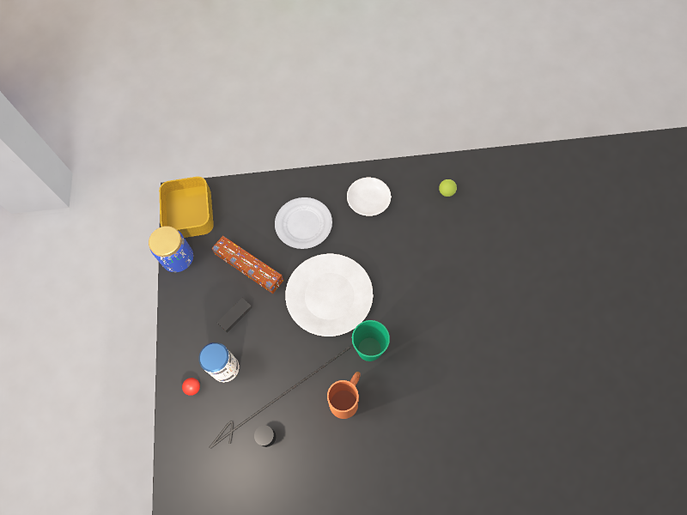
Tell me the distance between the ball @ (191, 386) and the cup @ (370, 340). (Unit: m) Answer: 0.43
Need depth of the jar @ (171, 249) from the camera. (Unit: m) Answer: 1.30
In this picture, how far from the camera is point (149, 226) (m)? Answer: 2.48
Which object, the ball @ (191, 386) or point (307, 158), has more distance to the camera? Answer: point (307, 158)
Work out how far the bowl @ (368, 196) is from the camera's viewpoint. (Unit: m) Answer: 1.47
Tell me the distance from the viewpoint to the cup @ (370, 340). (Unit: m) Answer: 1.31
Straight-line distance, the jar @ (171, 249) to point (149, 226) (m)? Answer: 1.27
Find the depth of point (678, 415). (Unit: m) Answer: 1.23
